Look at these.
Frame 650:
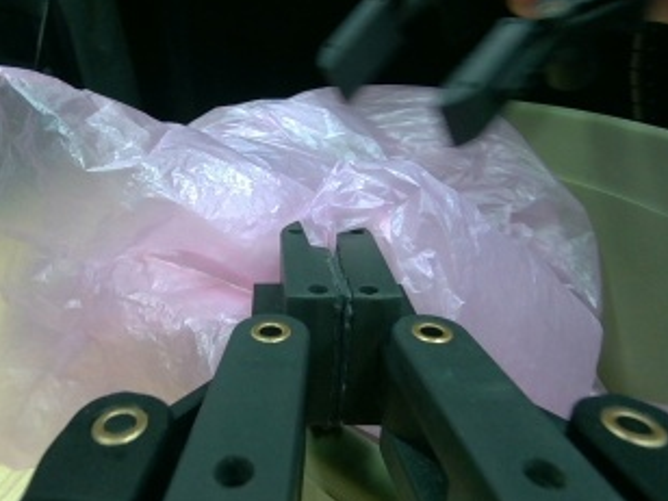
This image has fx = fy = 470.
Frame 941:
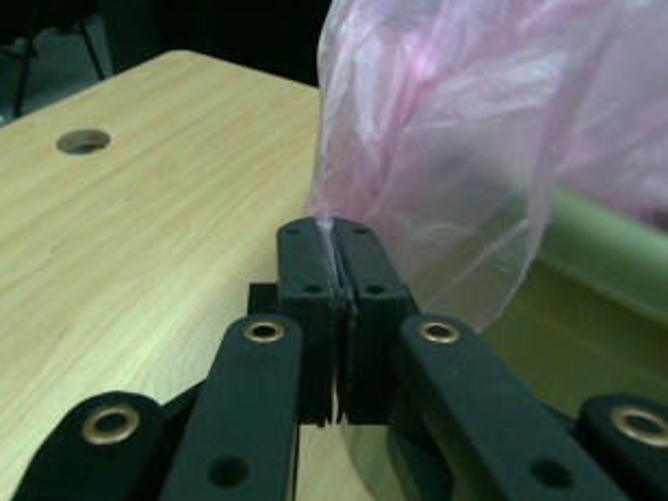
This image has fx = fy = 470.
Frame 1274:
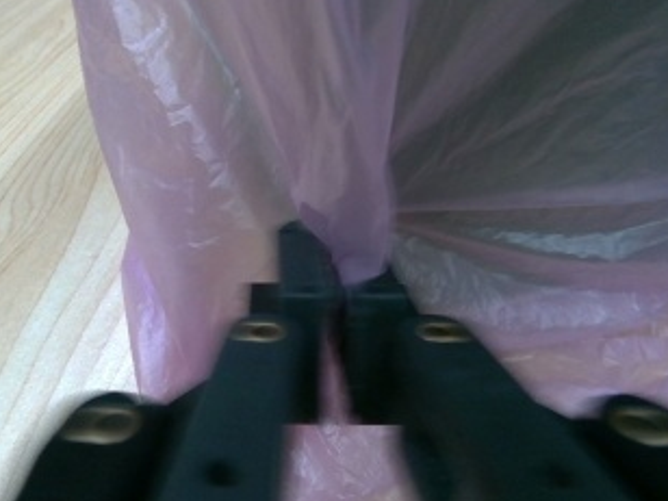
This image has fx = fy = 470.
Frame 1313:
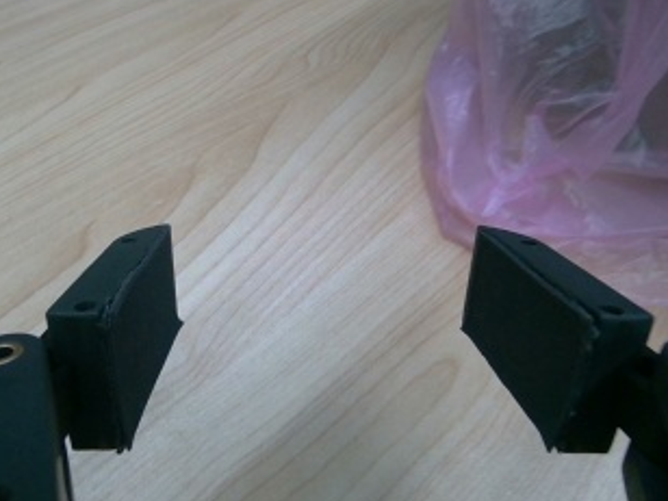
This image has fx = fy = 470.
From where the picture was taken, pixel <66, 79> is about 24.0cm away.
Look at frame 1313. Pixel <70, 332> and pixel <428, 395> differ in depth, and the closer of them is pixel <70, 332>.
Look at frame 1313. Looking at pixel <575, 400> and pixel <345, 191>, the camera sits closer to pixel <575, 400>.
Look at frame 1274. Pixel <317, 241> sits 10.6cm from the camera.
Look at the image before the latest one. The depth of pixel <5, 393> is 13.6cm.
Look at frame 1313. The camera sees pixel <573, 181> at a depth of 18.2cm.
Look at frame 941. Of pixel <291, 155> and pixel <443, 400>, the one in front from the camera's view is pixel <443, 400>.
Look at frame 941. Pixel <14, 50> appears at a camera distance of 198.1cm.
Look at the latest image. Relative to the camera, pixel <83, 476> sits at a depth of 12.0cm.
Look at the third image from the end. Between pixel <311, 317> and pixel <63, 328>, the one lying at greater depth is pixel <63, 328>.
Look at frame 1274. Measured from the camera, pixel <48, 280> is 15.8cm away.
